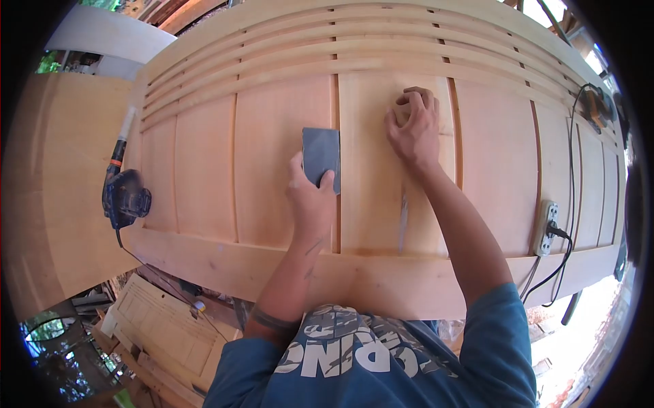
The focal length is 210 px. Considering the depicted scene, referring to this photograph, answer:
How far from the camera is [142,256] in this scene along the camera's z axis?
53.4 cm

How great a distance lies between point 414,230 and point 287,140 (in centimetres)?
27.7

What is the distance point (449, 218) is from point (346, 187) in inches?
7.01

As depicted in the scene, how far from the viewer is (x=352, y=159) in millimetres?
344

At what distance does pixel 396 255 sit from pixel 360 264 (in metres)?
0.067

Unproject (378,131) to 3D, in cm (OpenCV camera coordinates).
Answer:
(9.6, -13.5, 32.4)

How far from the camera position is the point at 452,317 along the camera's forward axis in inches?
12.91

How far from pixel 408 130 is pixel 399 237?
17.9cm

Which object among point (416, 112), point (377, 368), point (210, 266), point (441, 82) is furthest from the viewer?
point (210, 266)

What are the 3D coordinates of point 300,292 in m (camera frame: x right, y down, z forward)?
(-0.032, 0.122, 0.302)

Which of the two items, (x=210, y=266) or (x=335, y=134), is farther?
(x=210, y=266)

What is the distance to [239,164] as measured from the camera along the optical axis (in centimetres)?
39.8

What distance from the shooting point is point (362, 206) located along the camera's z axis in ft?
1.152

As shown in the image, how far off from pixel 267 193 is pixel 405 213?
0.255 metres

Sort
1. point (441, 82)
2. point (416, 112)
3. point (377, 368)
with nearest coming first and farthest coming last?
point (377, 368) < point (416, 112) < point (441, 82)

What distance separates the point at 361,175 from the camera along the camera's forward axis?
0.344 metres

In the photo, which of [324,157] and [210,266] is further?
[210,266]

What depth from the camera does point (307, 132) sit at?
1.050 feet

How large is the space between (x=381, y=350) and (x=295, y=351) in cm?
10.6

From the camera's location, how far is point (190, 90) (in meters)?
0.403

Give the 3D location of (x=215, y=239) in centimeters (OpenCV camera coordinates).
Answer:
(-24.0, 6.3, 43.2)

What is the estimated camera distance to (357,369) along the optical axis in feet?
0.576

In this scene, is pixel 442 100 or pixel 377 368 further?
pixel 442 100
